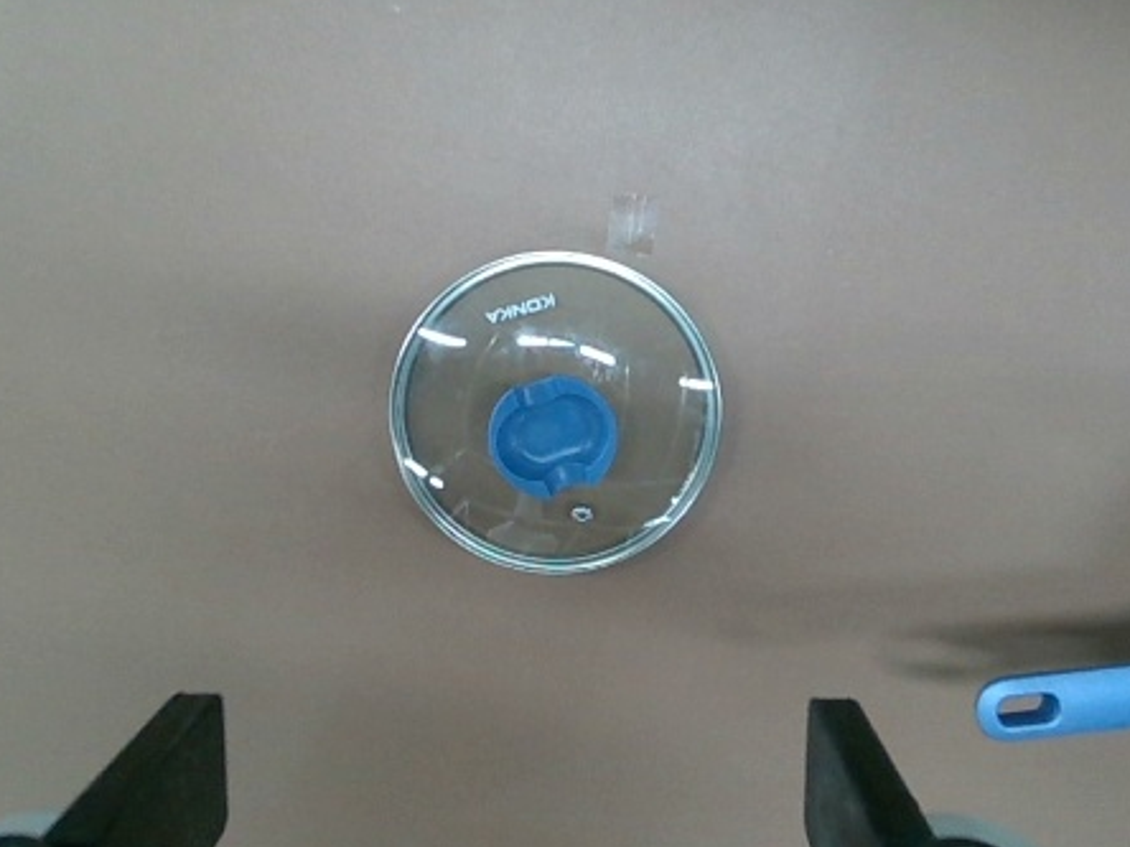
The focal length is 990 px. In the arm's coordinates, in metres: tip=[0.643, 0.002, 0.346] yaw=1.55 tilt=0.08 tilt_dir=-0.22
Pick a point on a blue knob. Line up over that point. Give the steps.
Blue knob: pixel (556, 428)
Where the gripper would land: (573, 353)
Error right in the image ≈ -0.007 m
Error up in the image ≈ -0.027 m
Image right, in the arm's axes = (cos(yaw), sin(yaw)) = (cos(1.55), sin(1.55)) = (0.021, 1.000)
Image up, in the arm's axes = (-sin(yaw), cos(yaw)) = (-1.000, 0.021)
Move = error right × image right + error up × image up = -0.007 × (0.021, 1.000) + (-0.027) × (-1.000, 0.021) = (0.027, -0.008) m
Goal = tip + move = (0.643, 0.002) + (0.027, -0.008) = (0.670, -0.006) m
Distance to move = √(0.027² + (-0.008)²) = 0.028 m
Lined up already (within 0.02 m)? 0.028 ≥ 0.02, so no
